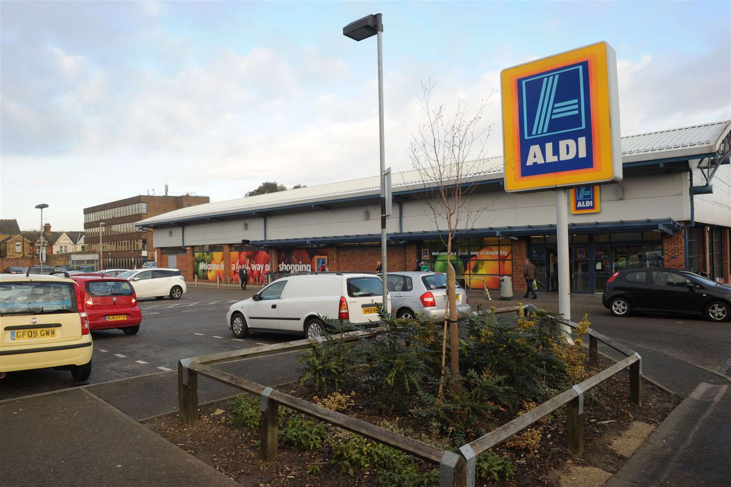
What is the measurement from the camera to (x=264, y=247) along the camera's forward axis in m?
35.8

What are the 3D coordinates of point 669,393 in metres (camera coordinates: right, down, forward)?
(3.98, 1.96, 6.59)

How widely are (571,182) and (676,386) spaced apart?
372 cm

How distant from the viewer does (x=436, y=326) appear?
629 cm

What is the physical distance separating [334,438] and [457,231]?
61.3 feet

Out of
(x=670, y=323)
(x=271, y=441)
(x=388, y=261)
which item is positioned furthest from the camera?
(x=388, y=261)

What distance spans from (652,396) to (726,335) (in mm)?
6293

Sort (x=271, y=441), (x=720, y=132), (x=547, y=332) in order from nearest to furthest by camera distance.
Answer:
(x=271, y=441) → (x=547, y=332) → (x=720, y=132)

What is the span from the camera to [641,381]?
281 inches

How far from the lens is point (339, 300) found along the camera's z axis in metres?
10.1

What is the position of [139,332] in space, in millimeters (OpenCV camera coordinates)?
(-5943, 2331, 13281)

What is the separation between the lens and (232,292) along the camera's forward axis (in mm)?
30141

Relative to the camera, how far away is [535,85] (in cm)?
932

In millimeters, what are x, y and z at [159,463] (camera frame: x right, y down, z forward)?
(-1766, 1880, 4316)

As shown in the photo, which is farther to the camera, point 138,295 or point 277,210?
point 277,210

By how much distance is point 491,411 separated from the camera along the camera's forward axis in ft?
17.5

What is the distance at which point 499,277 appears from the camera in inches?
945

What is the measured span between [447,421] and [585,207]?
1824 cm

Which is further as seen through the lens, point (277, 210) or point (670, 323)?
point (277, 210)

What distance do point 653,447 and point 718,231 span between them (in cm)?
2906

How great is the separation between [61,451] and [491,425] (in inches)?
157

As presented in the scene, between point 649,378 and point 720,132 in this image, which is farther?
point 720,132

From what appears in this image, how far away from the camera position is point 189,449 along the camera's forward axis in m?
4.75
